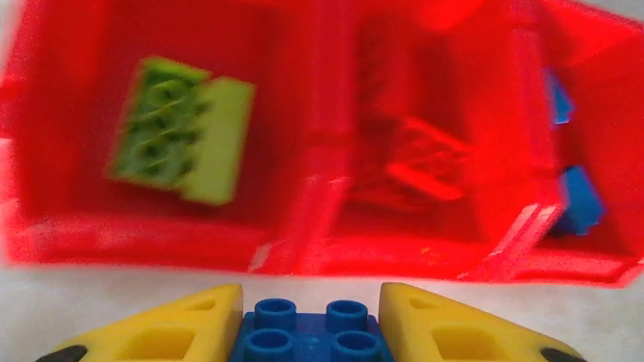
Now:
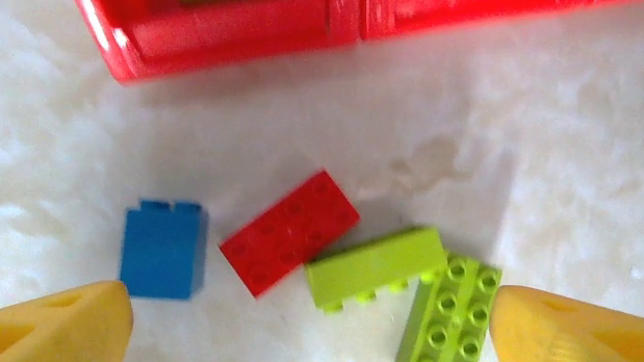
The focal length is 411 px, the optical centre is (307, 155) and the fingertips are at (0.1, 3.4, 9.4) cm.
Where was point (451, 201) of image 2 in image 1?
out of view
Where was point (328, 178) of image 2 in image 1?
out of view
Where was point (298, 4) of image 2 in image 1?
[233, 237]
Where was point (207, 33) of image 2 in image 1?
[130, 240]
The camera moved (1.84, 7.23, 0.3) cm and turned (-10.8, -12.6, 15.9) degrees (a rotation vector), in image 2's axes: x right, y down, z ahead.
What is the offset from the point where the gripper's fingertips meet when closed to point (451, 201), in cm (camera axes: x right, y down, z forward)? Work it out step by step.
In image 1: out of view, so can't triangulate
Depth by eye ≈ 22.2 cm
Right of the camera = (x - centre x) × depth / focal length = (451 - 307) × 22.2 / 411 = 7.8 cm
Down from the camera = (y - centre y) × depth / focal length = (201 - 155) × 22.2 / 411 = 2.5 cm
From the fingertips = (right, down, depth) - fingertips = (7.8, 2.5, 22.2) - (0.1, 3.4, 9.4) = (7.7, -0.9, 12.8) cm
Would closing now pinch that exact spot? no
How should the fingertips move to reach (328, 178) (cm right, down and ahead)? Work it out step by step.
In image 1: out of view, so can't triangulate
Depth by eye ≈ 20.1 cm
Right of the camera = (x - centre x) × depth / focal length = (328 - 307) × 20.1 / 411 = 1.0 cm
Down from the camera = (y - centre y) × depth / focal length = (178 - 155) × 20.1 / 411 = 1.1 cm
From the fingertips = (right, down, depth) - fingertips = (1.0, 1.1, 20.1) - (0.1, 3.4, 9.4) = (0.9, -2.3, 10.7) cm
Would closing now pinch that exact spot? no
